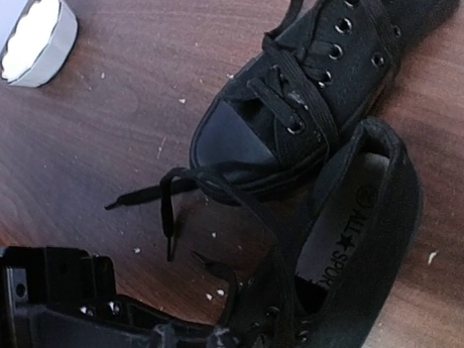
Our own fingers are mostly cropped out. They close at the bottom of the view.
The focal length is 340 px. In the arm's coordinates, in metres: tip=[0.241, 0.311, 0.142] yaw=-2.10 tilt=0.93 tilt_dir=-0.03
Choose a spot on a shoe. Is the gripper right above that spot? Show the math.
Shoe: at (294, 104)
Spot straight below the gripper: (271, 314)
Gap right in the picture ≈ 0.019 m
Gap up in the picture ≈ 0.110 m
Picture right, in the arm's axes = (cos(yaw), sin(yaw)) = (cos(-2.10), sin(-2.10)) = (-0.505, -0.863)
Picture up, in the arm's axes = (-sin(yaw), cos(yaw)) = (0.863, -0.505)
Move = gap right * picture right + gap up * picture up = 0.019 * (-0.505, -0.863) + 0.110 * (0.863, -0.505) = (0.085, -0.072) m
New position = tip + move = (0.241, 0.311) + (0.085, -0.072) = (0.326, 0.239) m
Length of the move = sqrt(0.085^2 + (-0.072)^2) = 0.111 m
Lined up (within 0.02 m)? 0.111 >= 0.02, so no
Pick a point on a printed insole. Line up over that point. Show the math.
Printed insole: at (338, 232)
Spot straight below the gripper: (271, 314)
Gap right in the picture ≈ 0.029 m
Gap up in the picture ≈ 0.040 m
Picture right, in the arm's axes = (cos(yaw), sin(yaw)) = (cos(-2.10), sin(-2.10)) = (-0.505, -0.863)
Picture up, in the arm's axes = (-sin(yaw), cos(yaw)) = (0.863, -0.505)
Move = gap right * picture right + gap up * picture up = 0.029 * (-0.505, -0.863) + 0.040 * (0.863, -0.505) = (0.020, -0.045) m
New position = tip + move = (0.241, 0.311) + (0.020, -0.045) = (0.261, 0.266) m
Length of the move = sqrt(0.020^2 + (-0.045)^2) = 0.049 m
Lined up already (within 0.02 m)? 0.049 >= 0.02, so no
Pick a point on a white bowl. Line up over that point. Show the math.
White bowl: at (40, 43)
Spot straight below the gripper: (271, 314)
Gap right in the picture ≈ -0.270 m
Gap up in the picture ≈ 0.295 m
Picture right, in the arm's axes = (cos(yaw), sin(yaw)) = (cos(-2.10), sin(-2.10)) = (-0.505, -0.863)
Picture up, in the arm's axes = (-sin(yaw), cos(yaw)) = (0.863, -0.505)
Move = gap right * picture right + gap up * picture up = -0.270 * (-0.505, -0.863) + 0.295 * (0.863, -0.505) = (0.391, 0.084) m
New position = tip + move = (0.241, 0.311) + (0.391, 0.084) = (0.632, 0.395) m
Length of the move = sqrt(0.391^2 + 0.084^2) = 0.400 m
Lined up already (within 0.02 m)? 0.400 >= 0.02, so no
